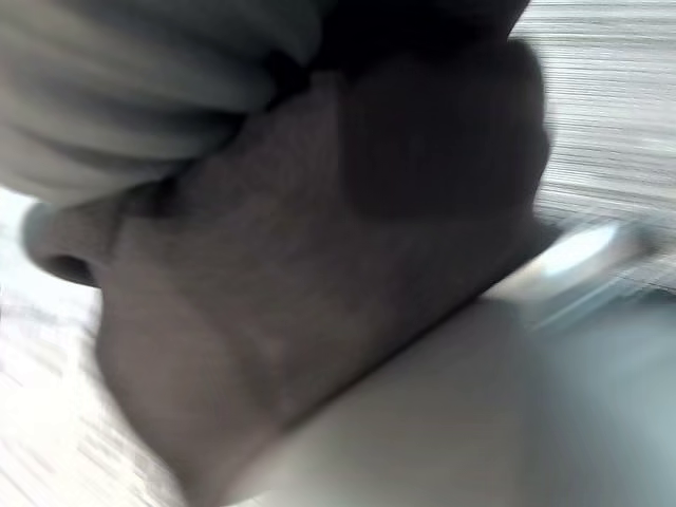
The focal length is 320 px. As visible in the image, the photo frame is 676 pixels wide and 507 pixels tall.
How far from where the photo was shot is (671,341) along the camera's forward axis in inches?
4.41

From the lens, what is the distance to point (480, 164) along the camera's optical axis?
7.7 cm

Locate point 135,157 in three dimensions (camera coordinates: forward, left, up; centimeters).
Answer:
(6.1, 3.7, 2.1)

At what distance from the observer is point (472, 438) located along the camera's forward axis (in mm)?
119

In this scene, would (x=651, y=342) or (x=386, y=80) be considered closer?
(x=386, y=80)

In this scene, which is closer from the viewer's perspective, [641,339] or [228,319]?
[228,319]

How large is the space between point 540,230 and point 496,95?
0.037 meters

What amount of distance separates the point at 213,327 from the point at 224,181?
0.034m

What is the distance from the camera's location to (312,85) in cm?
6.5

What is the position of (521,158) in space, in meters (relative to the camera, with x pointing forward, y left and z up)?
(0.080, -0.048, 0.027)

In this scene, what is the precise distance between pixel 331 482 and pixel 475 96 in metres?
0.125

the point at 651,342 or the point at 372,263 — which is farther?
the point at 651,342

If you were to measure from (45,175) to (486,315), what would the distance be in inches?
4.93

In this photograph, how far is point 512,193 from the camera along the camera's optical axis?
0.081 metres

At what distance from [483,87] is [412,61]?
18 millimetres

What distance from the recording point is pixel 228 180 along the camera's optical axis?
2.74 inches

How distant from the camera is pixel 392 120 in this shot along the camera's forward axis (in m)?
0.070

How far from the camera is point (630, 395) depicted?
100mm

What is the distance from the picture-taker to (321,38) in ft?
0.213

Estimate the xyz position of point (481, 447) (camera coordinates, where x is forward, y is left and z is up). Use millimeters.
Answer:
(119, -56, -68)

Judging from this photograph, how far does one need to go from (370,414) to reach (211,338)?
0.240 ft
